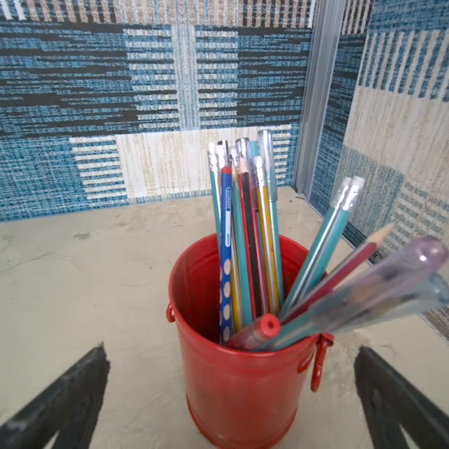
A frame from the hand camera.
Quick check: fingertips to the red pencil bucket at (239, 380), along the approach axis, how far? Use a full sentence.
The approach-axis offset between the TCP and the red pencil bucket at (239, 380) is 0.8 inches.

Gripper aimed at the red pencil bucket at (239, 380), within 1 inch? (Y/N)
N.

